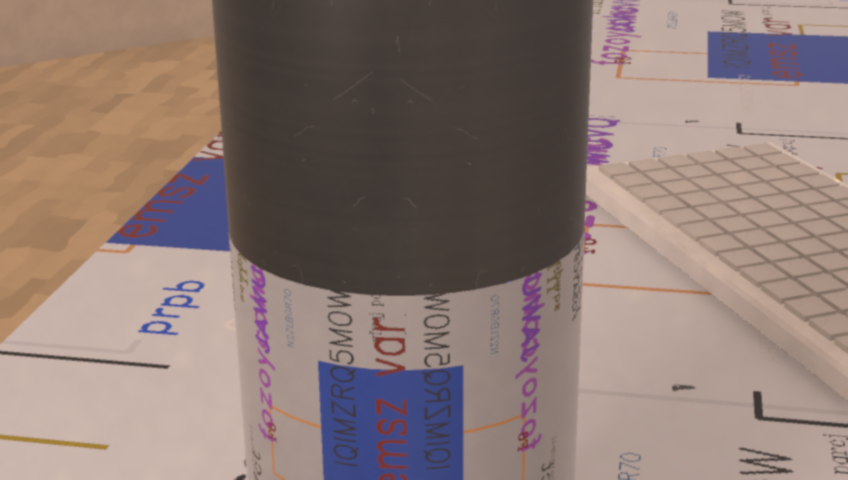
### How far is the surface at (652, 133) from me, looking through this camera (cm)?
Approx. 87.2 cm.

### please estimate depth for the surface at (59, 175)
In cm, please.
Approx. 266.4 cm.

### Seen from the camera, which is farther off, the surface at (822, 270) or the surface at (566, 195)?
The surface at (822, 270).

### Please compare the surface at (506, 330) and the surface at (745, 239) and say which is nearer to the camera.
The surface at (506, 330).

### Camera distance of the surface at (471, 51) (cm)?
Approx. 27.4 cm.

